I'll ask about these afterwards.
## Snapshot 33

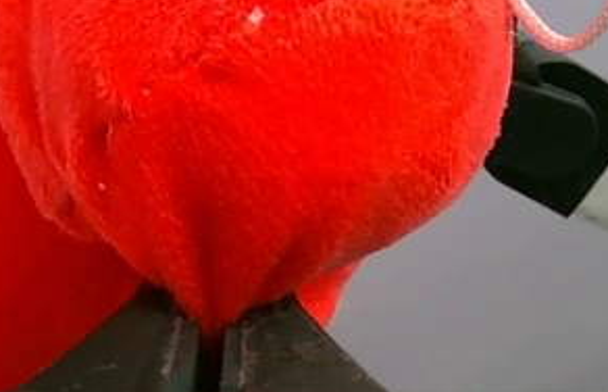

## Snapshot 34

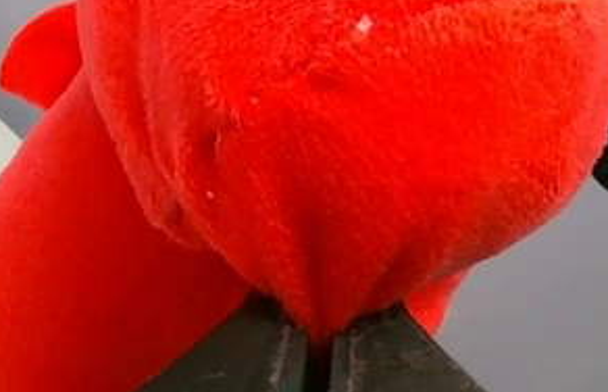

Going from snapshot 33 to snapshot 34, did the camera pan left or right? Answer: left
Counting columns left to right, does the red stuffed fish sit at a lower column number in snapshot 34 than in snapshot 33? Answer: no
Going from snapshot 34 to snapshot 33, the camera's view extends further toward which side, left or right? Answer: right
